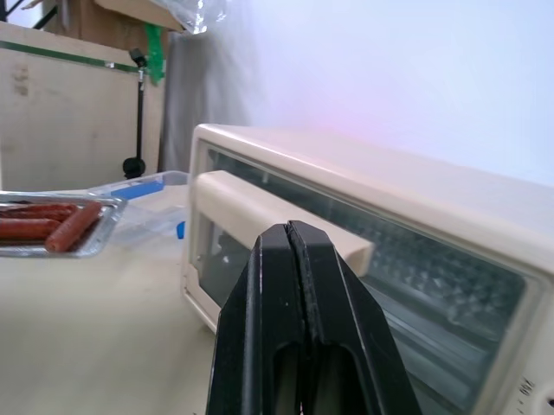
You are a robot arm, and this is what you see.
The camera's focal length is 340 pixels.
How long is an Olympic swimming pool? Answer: An Olympic swimming pool is 50 metres long.
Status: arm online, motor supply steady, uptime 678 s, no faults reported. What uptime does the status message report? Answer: 678 s
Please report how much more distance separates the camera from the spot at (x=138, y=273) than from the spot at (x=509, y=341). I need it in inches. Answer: 9.2 inches
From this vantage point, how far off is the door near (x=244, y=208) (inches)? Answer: 8.8 inches
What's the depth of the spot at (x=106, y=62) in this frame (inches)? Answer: 33.1 inches
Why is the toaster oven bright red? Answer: It isn't red; it's cream-colored.
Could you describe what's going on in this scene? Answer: A black gripper is in front of a cream-colored toaster oven with a closed glass door, on a pale tabletop. To the left is a silver tray holding reddish sausages, with a clear plastic container with blue parts nearby. Behind them are a pale panel, a cardboard box and a white wall.
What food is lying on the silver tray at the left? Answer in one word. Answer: Sausages
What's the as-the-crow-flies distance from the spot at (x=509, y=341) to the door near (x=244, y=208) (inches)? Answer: 6.5 inches
